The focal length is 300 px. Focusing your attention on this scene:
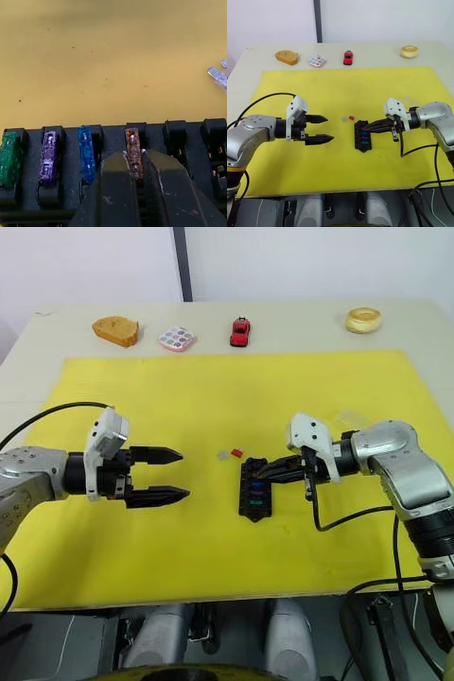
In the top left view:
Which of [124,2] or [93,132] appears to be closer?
[93,132]

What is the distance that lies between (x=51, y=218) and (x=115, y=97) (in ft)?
0.26

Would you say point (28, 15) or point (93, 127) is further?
point (28, 15)

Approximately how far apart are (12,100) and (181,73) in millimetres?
98

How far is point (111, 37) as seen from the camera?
7.64 inches

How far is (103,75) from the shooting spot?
17.7 centimetres

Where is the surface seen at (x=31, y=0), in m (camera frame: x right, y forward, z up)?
(-0.059, 0.216, 0.080)

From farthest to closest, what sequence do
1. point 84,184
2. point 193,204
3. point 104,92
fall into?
point 104,92 → point 84,184 → point 193,204

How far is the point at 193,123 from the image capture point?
0.436 ft

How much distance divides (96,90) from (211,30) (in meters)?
0.09

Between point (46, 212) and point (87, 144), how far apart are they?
0.100 feet

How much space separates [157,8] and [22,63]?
0.318ft

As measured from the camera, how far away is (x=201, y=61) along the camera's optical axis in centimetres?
18.1

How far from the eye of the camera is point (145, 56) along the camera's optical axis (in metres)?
0.18

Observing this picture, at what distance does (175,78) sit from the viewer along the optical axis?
0.573 ft

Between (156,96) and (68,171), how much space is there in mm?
72

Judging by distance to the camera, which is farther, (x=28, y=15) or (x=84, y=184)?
(x=28, y=15)

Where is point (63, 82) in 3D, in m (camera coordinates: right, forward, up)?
(-0.029, 0.175, 0.018)

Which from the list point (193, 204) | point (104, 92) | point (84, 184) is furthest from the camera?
point (104, 92)

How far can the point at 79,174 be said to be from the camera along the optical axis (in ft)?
0.39

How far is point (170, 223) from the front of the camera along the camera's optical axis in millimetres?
63

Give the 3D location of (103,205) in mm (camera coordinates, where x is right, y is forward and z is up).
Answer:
(-2, 67, -21)

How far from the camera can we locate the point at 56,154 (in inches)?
4.57
